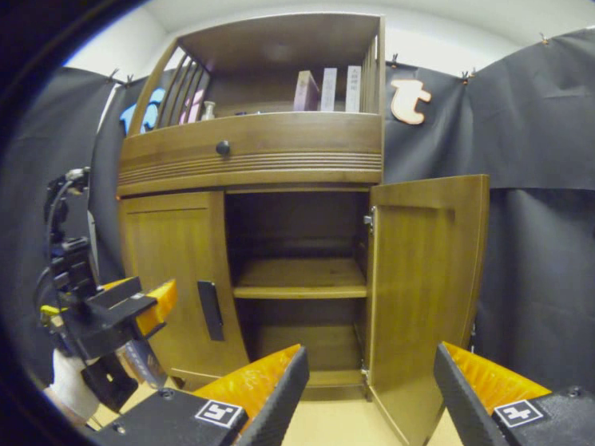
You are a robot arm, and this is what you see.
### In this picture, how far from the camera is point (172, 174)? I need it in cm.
I'd say 43.8 centimeters.

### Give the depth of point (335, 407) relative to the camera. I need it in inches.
It's about 18.5 inches away.

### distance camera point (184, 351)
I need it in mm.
Depth: 501 millimeters.

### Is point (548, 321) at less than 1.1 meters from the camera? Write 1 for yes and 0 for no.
1

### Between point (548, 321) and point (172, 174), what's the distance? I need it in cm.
That's roughly 111.8 centimeters.

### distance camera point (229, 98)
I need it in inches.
The depth is 31.0 inches.

